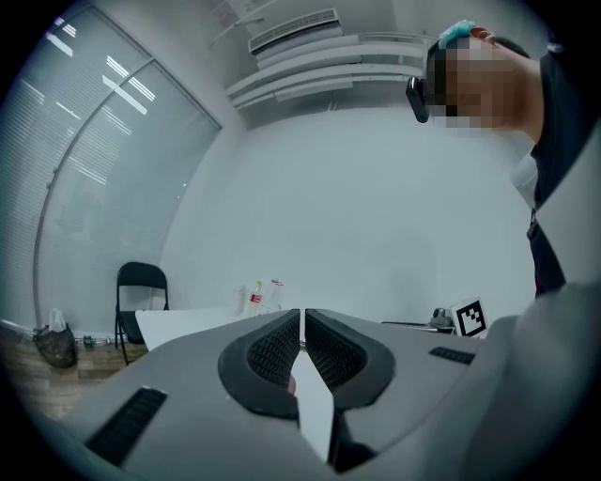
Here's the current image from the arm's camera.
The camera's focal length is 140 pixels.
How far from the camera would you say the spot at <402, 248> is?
63 cm
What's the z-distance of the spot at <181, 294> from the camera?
110 cm
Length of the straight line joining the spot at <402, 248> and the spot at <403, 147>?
74 cm
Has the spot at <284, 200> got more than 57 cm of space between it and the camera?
yes
